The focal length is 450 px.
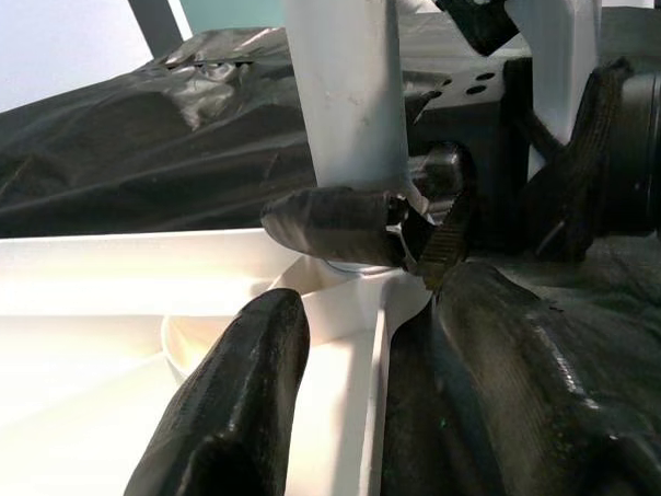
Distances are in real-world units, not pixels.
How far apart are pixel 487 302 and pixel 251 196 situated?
8.32 inches

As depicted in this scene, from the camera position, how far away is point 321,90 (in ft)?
0.483

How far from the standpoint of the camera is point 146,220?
0.274 m

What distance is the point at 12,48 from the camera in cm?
48.0

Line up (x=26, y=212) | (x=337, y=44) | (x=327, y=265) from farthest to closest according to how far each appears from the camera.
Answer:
(x=26, y=212)
(x=327, y=265)
(x=337, y=44)

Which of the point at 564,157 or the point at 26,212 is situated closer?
the point at 564,157

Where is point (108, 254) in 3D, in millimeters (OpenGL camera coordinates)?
(-101, -3, -204)

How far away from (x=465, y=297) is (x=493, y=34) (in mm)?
77

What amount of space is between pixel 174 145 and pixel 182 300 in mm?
180

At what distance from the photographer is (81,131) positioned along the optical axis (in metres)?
0.370

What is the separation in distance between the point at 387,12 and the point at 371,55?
0.043 ft

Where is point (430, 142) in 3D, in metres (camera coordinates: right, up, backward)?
(0.032, 0.034, -0.145)

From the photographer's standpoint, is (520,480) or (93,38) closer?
(520,480)

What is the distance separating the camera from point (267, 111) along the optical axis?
14.23 inches

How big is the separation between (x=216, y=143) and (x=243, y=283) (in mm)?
172

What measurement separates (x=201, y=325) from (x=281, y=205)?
0.054 m

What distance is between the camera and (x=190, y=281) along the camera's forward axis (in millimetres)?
200

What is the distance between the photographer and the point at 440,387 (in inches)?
5.93

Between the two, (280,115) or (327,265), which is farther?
(280,115)

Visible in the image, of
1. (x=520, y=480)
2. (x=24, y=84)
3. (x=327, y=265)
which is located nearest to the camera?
(x=520, y=480)

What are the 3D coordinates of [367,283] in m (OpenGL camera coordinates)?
(0.013, -0.013, -0.162)

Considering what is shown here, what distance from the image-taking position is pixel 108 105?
0.402m

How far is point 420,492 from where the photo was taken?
0.128 metres
